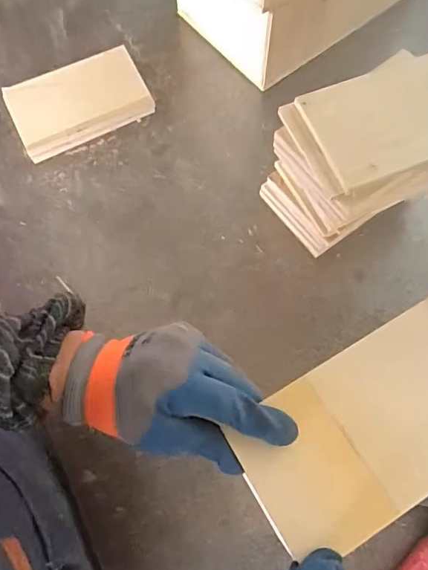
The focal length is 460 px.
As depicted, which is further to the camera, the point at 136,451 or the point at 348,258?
the point at 348,258

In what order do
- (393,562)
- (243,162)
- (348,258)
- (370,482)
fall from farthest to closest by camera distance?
(243,162), (348,258), (393,562), (370,482)

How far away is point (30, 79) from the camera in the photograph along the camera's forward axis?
0.679 metres

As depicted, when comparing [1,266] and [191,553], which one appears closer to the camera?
[191,553]

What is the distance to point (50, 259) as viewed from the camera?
606 millimetres

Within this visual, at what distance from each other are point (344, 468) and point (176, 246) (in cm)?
37.3

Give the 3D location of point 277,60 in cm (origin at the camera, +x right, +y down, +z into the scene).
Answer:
(9.1, -31.7, 67.0)

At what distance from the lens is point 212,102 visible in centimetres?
71.5

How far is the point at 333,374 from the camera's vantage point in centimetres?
34.1

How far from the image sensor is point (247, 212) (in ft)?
2.039

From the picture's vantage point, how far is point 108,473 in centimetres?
51.3

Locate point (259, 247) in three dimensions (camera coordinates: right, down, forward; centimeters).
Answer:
(6.0, -4.9, 60.4)

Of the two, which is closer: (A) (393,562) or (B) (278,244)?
(A) (393,562)

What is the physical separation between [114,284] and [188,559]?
331mm

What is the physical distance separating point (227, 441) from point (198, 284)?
0.288 metres

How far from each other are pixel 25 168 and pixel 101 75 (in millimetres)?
174

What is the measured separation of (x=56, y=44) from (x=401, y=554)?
0.798m

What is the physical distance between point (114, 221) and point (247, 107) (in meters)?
0.269

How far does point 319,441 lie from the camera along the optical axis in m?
0.323

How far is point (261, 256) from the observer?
599mm

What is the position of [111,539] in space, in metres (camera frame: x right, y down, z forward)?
(-0.112, 0.277, 0.491)

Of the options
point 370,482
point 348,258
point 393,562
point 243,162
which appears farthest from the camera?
point 243,162

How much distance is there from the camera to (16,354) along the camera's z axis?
1.056 feet
